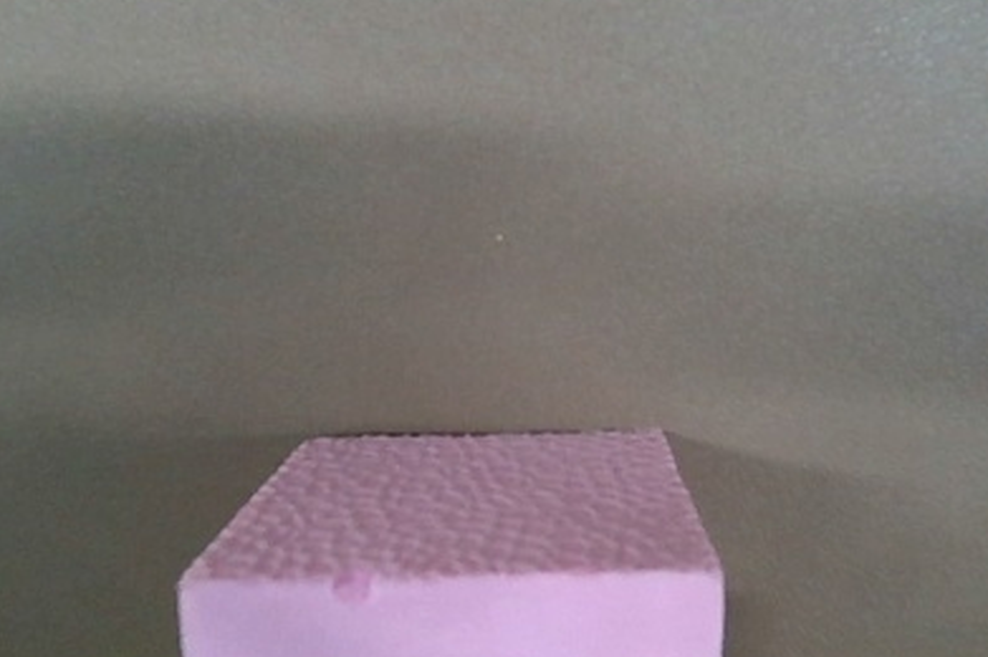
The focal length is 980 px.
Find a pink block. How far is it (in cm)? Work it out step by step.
Position in the image: (458, 610)
Opposite edges: (180, 615), (721, 612)
Apparent size = √((721 − 180)² + (615 − 612)²) = 541 px
Actual size ≈ 5.7 cm
Distance from the camera = focal length × actual size ÷ apparent size = 980 × 5.7 ÷ 541 = 10.3 cm
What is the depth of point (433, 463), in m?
0.140
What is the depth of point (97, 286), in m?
0.164
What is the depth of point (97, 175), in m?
0.159
